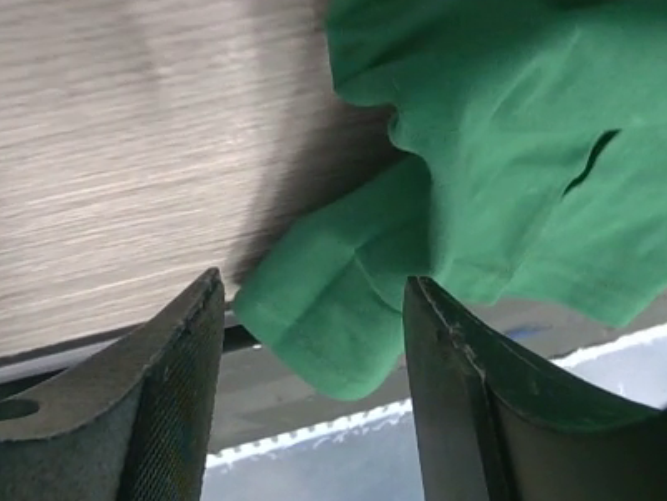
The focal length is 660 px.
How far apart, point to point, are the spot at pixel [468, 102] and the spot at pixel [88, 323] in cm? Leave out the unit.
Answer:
17.5
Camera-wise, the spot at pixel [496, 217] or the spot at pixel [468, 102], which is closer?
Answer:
spot at pixel [468, 102]
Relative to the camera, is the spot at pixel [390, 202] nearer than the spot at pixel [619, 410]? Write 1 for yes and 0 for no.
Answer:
0
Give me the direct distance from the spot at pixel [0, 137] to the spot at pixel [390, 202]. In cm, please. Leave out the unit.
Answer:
10.8
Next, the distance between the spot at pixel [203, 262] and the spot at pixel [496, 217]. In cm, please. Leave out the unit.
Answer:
11.1
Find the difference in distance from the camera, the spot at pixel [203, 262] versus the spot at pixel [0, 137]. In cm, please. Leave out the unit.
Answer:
6.8
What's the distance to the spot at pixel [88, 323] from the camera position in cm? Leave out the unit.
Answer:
24.6
